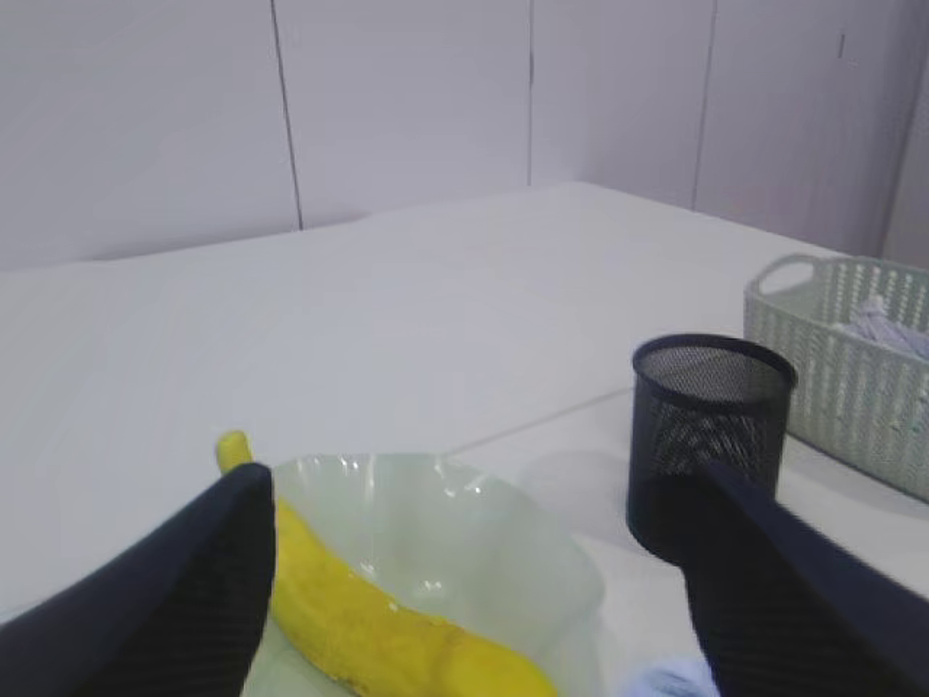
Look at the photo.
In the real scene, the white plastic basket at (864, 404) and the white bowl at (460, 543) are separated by 10.6 in, point to point.
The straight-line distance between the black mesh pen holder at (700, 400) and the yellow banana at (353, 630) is 7.8 in.
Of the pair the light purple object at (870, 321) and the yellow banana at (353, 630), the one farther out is the light purple object.
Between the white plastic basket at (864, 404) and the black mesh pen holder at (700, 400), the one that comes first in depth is the black mesh pen holder.
